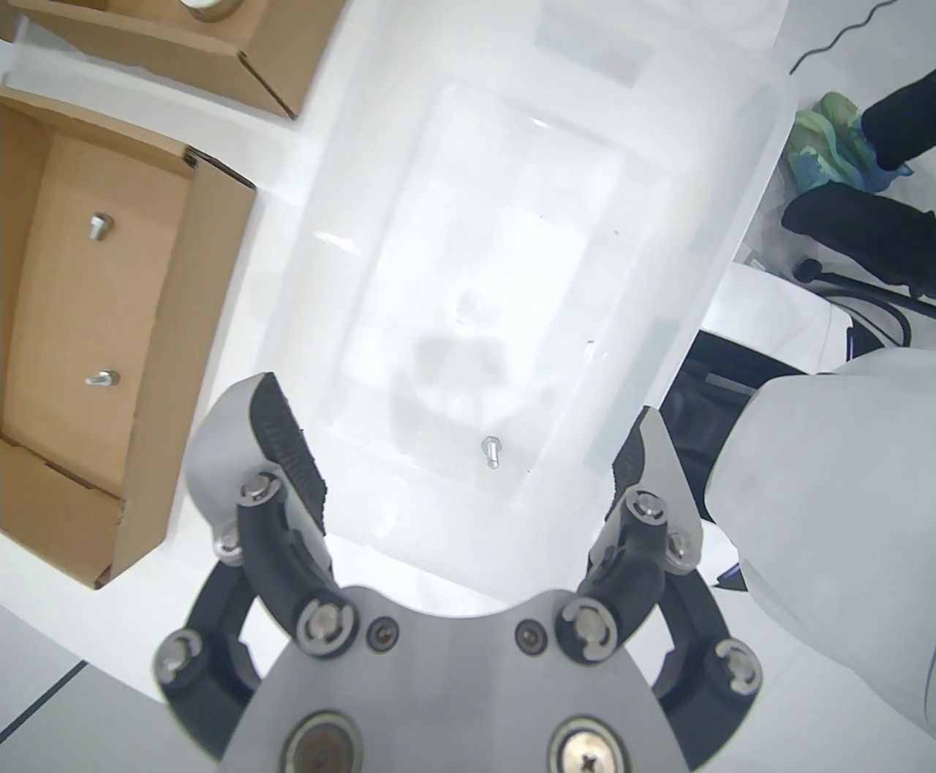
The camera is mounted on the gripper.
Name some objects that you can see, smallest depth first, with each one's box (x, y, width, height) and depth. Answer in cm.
1. silver metal bolt: [560, 730, 63, 43]; 4.5 cm
2. silver metal bolt: [715, 639, 48, 57]; 5.8 cm
3. silver metal bolt: [154, 630, 49, 55]; 5.9 cm
4. silver metal bolt: [666, 528, 34, 44]; 7.4 cm
5. silver metal bolt: [625, 490, 41, 36]; 8.1 cm
6. brown cardboard box: [8, 0, 337, 118]; 18.9 cm
7. clear plastic bin: [264, 0, 531, 602]; 24.9 cm
8. silver metal bolt: [89, 212, 25, 30]; 25.5 cm
9. silver metal bolt: [481, 436, 21, 34]; 27.0 cm
10. silver metal bolt: [85, 370, 35, 17]; 27.6 cm

